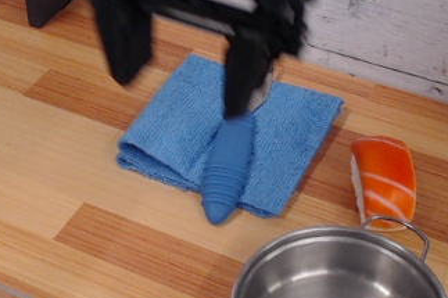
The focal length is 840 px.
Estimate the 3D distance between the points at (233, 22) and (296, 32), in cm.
2.6
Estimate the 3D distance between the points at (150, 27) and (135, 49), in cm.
1.5
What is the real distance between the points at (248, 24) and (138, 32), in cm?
6.2
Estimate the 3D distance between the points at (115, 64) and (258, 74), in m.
0.069
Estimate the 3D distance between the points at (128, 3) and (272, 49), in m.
0.063
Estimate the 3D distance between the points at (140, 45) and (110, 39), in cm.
2.0
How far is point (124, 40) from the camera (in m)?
0.359
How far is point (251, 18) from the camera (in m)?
0.332
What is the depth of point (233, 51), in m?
0.336
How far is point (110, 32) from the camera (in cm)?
35.7
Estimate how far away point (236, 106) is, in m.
0.357
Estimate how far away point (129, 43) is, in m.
0.365
